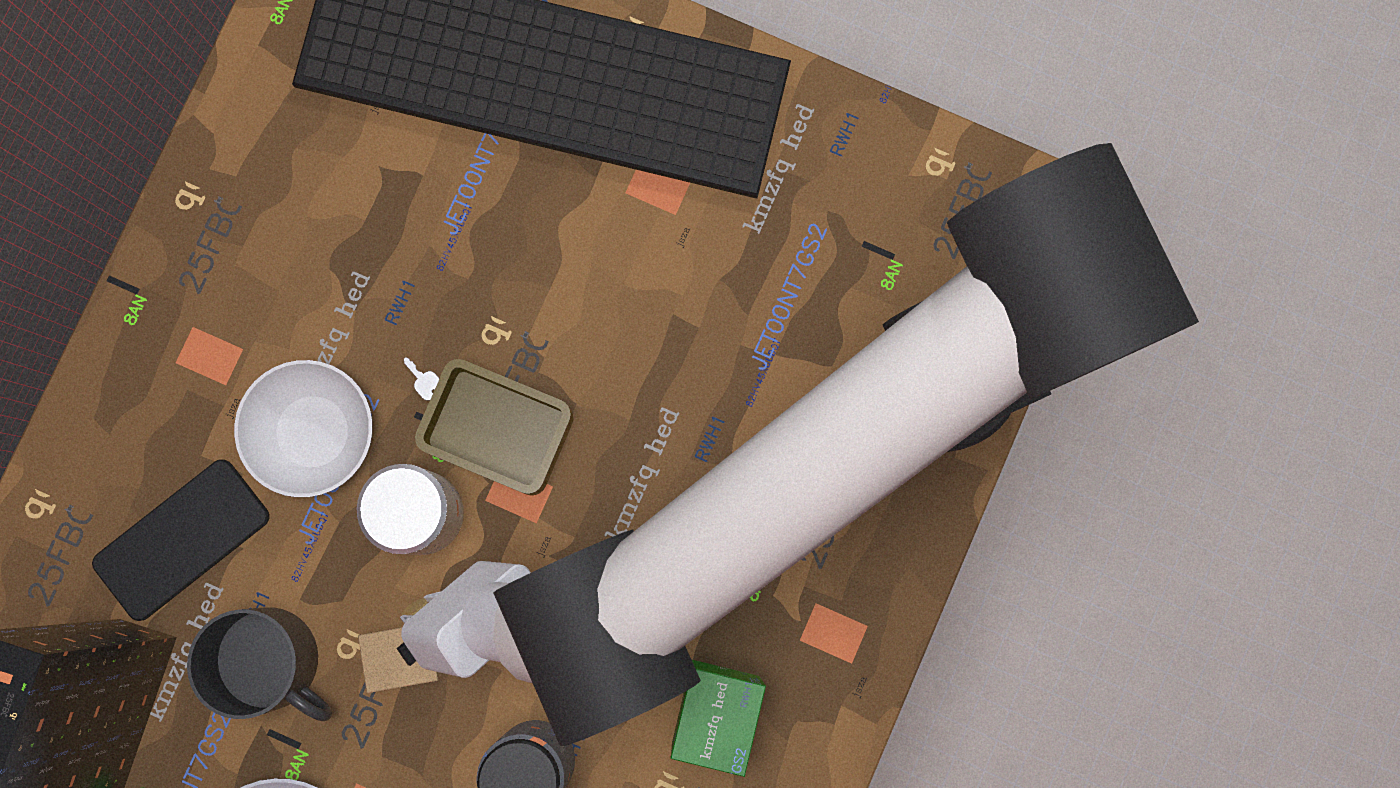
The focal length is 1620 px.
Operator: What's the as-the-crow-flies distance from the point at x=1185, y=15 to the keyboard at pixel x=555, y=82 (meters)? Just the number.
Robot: 1.21
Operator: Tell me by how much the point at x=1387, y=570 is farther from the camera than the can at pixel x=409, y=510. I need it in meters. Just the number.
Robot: 0.90
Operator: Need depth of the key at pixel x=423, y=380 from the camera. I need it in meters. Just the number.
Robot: 1.45
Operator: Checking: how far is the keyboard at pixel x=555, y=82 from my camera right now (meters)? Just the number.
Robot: 1.46
